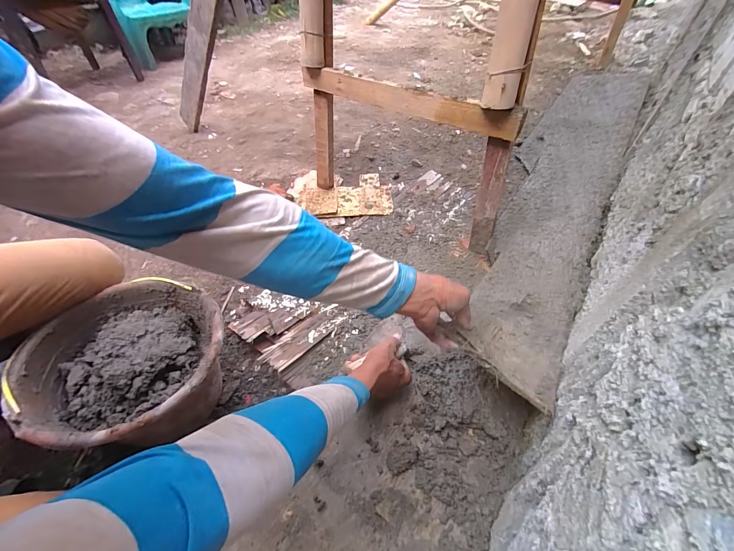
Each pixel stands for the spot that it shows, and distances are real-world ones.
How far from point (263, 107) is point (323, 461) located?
66.11 inches

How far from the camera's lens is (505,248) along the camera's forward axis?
782 mm

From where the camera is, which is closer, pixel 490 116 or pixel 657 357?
pixel 657 357

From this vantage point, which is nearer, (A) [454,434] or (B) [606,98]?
(A) [454,434]

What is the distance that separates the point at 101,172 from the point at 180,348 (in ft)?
1.328

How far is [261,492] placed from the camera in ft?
0.854

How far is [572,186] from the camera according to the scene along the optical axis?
1077 mm

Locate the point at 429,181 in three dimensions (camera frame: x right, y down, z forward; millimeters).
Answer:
(217, -328, 1100)

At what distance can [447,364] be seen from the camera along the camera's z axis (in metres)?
0.606

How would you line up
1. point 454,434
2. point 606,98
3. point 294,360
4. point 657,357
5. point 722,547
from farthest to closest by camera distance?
1. point 606,98
2. point 294,360
3. point 454,434
4. point 657,357
5. point 722,547

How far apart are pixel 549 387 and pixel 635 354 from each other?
157 mm

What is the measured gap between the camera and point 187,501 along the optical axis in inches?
8.30

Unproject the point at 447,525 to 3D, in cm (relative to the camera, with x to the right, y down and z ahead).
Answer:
(11.5, 35.8, 45.4)

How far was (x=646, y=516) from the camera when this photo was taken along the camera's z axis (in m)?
0.221

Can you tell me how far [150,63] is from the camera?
1925 mm

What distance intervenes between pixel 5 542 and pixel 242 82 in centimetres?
230.1

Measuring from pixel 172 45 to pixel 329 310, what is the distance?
2.447 metres

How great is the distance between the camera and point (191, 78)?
1210 millimetres

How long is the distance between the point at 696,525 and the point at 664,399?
0.094 meters

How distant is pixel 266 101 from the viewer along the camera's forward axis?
5.629 feet

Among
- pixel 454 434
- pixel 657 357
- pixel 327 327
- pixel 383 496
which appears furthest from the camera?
pixel 327 327

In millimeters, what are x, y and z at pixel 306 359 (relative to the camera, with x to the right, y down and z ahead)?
(-122, 168, 638)

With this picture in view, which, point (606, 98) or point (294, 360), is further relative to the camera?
point (606, 98)
